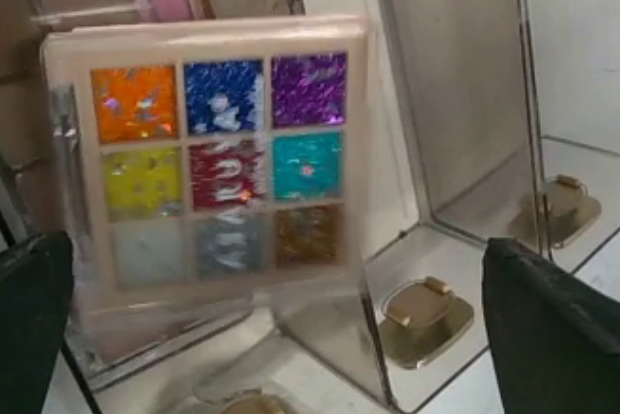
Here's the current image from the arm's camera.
Where's the multicoloured palette relative to the claw, left or right? Answer: Left.
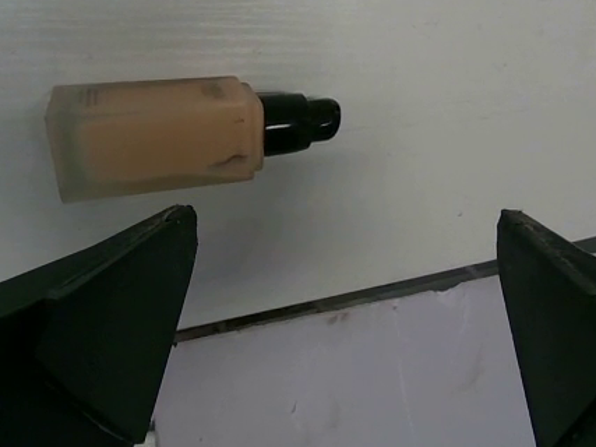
Where's the tan foundation bottle relative to the claw, left or right? Answer: Left.
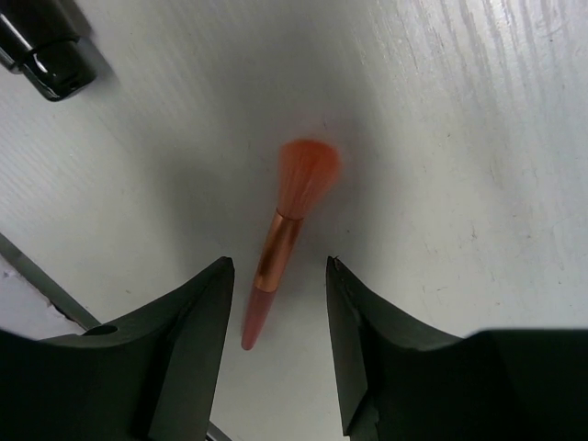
Where's the pink-orange brush relative to the claw, left or right? Answer: Right.
